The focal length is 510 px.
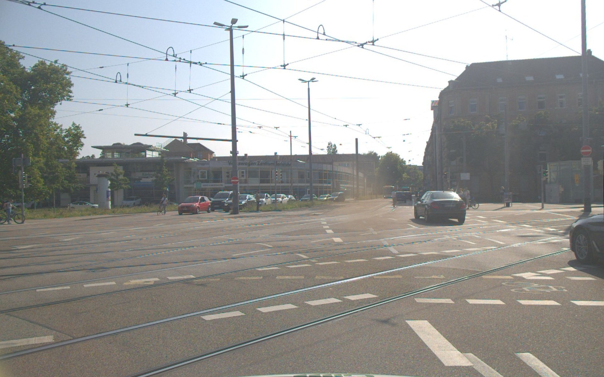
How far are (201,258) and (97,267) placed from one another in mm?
2300

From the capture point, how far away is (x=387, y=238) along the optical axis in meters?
16.4

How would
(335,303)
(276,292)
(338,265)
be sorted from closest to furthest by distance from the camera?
(335,303) < (276,292) < (338,265)

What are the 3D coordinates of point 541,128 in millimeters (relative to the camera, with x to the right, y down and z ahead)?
(30254, -7058, 65519)

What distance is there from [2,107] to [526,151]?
58.9 metres

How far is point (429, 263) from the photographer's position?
10372 mm

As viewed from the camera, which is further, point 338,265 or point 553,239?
point 553,239

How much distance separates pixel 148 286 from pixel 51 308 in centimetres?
165

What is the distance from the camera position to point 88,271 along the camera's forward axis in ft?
34.0

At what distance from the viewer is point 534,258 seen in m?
11.0

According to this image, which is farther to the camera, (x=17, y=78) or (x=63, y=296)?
(x=17, y=78)

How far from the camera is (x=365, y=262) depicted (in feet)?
35.0

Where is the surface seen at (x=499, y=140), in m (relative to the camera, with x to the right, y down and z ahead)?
(27.56, -6.17, 72.63)

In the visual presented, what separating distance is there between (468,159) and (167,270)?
6135cm

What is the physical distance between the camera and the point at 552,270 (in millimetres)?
9290

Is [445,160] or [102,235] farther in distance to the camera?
[445,160]

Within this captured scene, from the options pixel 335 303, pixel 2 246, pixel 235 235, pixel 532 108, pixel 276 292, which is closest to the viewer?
pixel 335 303

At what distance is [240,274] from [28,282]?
148 inches

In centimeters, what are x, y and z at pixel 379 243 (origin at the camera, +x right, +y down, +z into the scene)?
(206, 157, 1445)

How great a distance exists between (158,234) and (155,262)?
971 cm

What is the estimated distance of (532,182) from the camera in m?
71.6

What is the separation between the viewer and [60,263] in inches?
462

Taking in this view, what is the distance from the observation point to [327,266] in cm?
1001
